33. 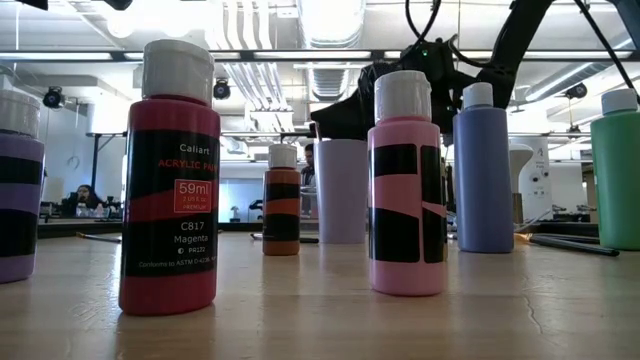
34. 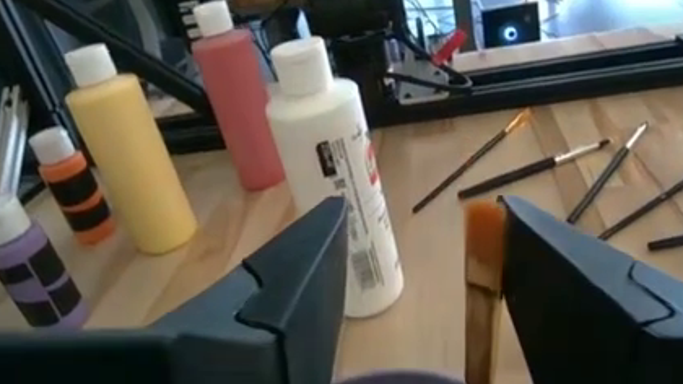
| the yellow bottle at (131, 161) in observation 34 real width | 0.048 m |
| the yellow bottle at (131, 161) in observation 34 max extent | 0.165 m |
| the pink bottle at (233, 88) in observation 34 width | 0.048 m |
